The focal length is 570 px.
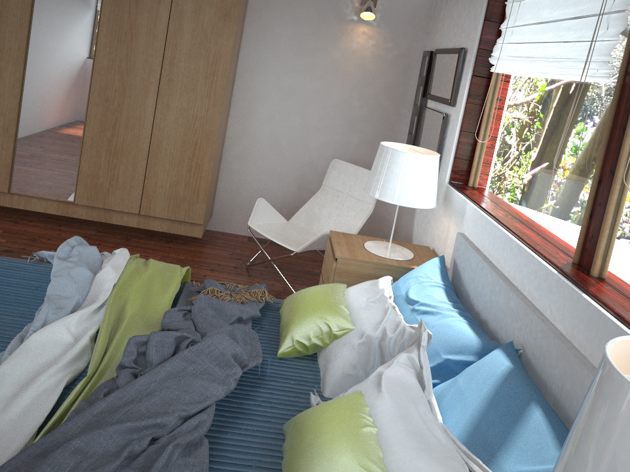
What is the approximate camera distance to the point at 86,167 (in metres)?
3.85

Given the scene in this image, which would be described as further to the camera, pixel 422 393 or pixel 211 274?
pixel 211 274

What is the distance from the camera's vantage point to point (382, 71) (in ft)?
14.2

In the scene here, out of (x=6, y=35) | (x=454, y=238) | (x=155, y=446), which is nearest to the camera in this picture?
(x=155, y=446)

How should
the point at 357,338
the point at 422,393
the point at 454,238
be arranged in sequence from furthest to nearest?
the point at 454,238 > the point at 357,338 > the point at 422,393

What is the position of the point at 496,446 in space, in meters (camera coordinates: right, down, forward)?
(0.52, 0.59, 1.76)

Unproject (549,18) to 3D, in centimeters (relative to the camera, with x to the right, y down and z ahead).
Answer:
(108, -99, 249)

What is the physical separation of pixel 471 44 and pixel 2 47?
2983 mm

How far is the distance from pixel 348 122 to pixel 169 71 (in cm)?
146

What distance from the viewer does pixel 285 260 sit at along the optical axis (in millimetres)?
4303

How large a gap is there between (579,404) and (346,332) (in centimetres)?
87

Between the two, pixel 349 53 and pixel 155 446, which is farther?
pixel 349 53

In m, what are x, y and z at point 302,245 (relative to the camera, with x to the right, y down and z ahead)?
(-0.07, 0.05, 3.53)

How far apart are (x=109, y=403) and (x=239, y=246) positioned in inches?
107

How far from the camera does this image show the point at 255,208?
392 cm

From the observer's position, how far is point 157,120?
3772 millimetres

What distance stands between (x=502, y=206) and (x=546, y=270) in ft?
2.72

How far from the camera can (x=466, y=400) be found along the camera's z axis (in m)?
1.96

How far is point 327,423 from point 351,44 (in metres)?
3.21

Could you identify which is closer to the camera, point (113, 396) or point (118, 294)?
point (113, 396)

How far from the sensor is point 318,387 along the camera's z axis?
225cm

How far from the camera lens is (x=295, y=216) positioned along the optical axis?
4159mm

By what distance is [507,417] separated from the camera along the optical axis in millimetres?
1820
